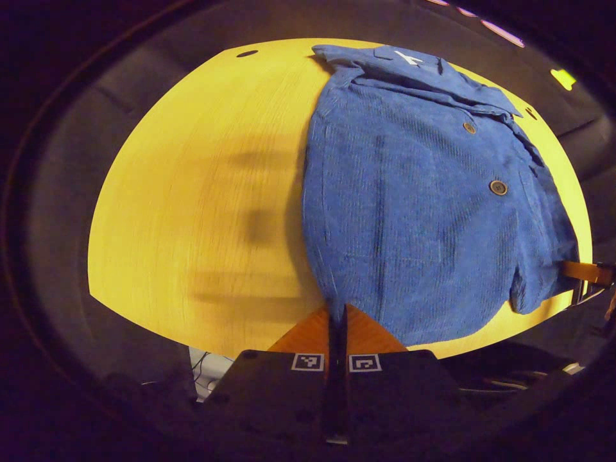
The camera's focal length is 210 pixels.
| camera range to the point at <167, 220> | 19.6 cm. |
| camera range to the point at <496, 273> | 14.4 cm. |
| farther from camera (the point at <278, 95> vs the point at <414, 303>) | The point at <278, 95>. |
| range to the point at <386, 253> | 16.4 cm. |
| range to the point at <373, 231> | 17.1 cm. |
| range to the point at <233, 214> | 19.1 cm. |
| distance the point at <373, 231> to the point at <414, 303> | 8.3 cm. |
